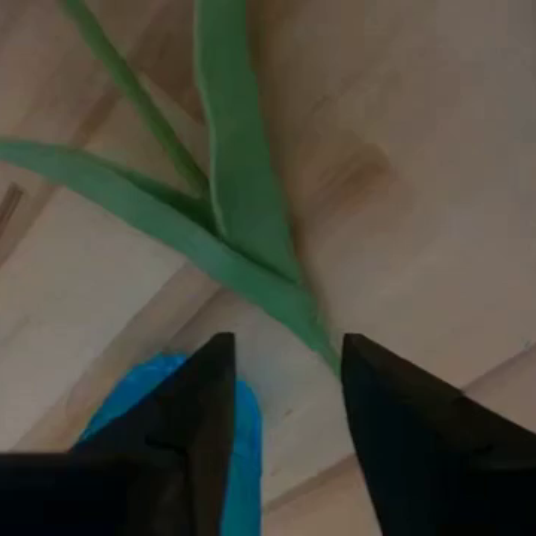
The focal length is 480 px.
Camera frame vertical offset sign from the gripper axis for the leaf seen at column 64, row 164: Up.
the leaf seen at column 64, row 164 left-right offset from the fingertips: Left 6.4 cm.
forward reach from fingertips to the leaf seen at column 64, row 164: 4.6 cm.
